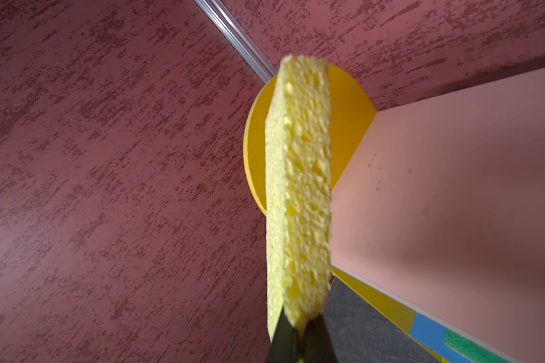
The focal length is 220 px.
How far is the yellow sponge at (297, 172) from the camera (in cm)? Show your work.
Actual size ≈ 8.4 cm
Opposite edges: (297, 56), (299, 332)
Size in pixels = √((299 - 297)² + (332 - 56)²) = 276 px
Depth = focal length · actual size / size in pixels = 220 · 8.4 / 276 = 6.7 cm
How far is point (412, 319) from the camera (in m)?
0.37
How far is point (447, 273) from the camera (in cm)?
13.6
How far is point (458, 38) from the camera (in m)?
0.31
